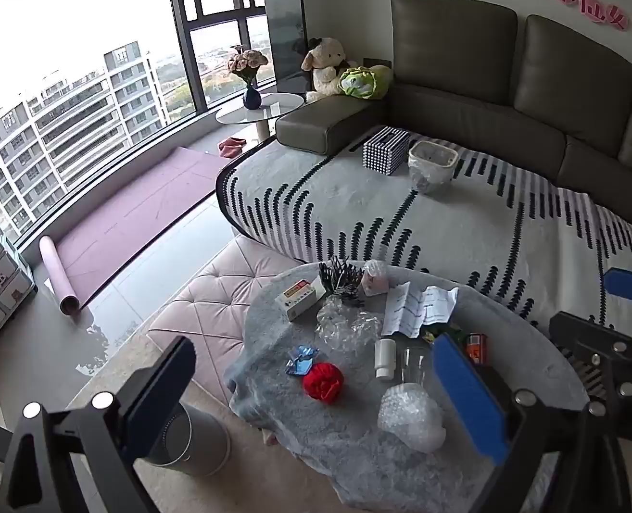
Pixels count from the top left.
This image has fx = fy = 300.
Question: Could you tell me how far apart pixel <207, 166> and pixel <338, 402> really are? (Unit: inches) Tell me briefly.
Answer: It's about 79.5 inches.

Question: Can you tell if pixel <338, 402> is closer to the camera than pixel <87, 151>? (Y/N)
Answer: Y

Question: What depth would a depth sensor at the camera report for pixel <374, 10>? (Unit: inches) Tell me briefly.
Answer: About 44.8 inches.

Question: From where this photo was taken, how far away is pixel <87, 331>? (Unit: inches) Tell me briefly.
Answer: It's about 45.6 inches away.

